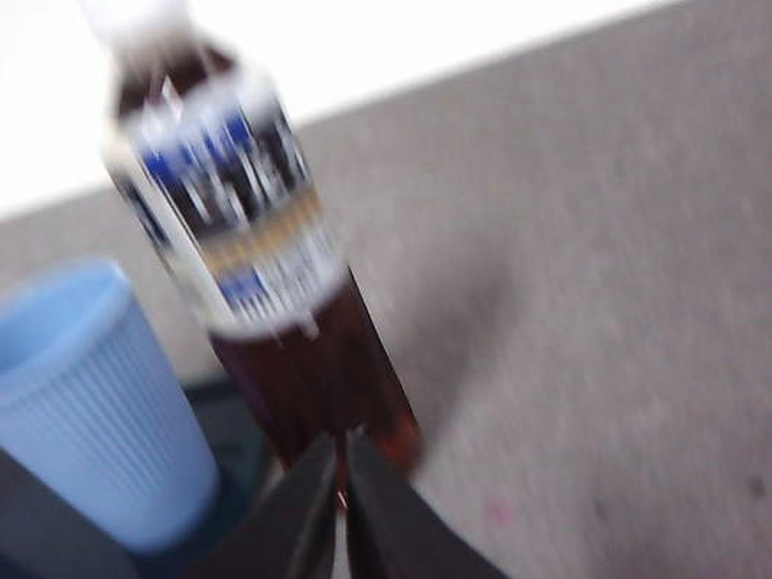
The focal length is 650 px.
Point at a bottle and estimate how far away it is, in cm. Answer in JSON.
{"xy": [202, 156], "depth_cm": 19.5}
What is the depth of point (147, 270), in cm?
55.0
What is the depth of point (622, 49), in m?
0.562
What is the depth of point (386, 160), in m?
0.553
